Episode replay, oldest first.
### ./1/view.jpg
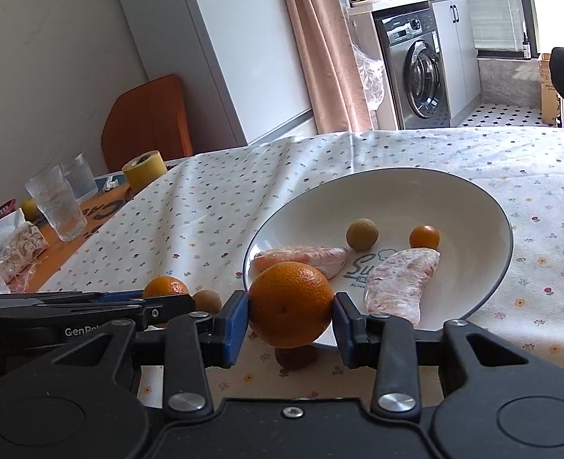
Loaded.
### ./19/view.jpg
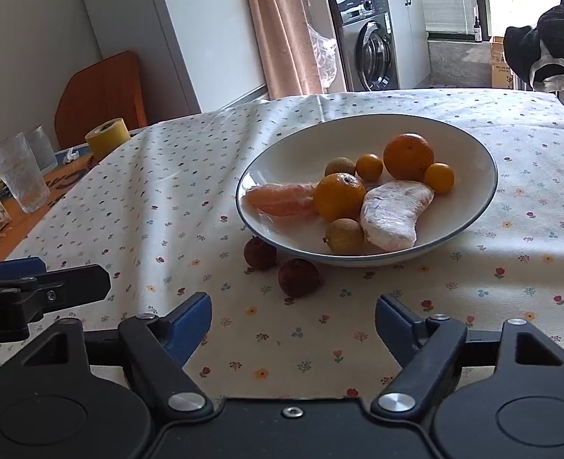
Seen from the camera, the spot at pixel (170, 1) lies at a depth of 86 cm.
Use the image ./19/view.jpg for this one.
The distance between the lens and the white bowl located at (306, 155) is 34 cm.
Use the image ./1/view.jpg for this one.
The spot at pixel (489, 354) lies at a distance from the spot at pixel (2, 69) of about 151 cm.
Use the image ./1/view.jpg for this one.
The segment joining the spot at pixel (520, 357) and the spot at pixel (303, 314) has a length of 7 cm.
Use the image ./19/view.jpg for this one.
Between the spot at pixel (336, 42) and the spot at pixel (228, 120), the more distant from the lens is the spot at pixel (336, 42).
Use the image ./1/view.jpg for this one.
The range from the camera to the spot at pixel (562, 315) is 18 cm.
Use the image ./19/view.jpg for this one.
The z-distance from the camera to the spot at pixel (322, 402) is 6 cm.
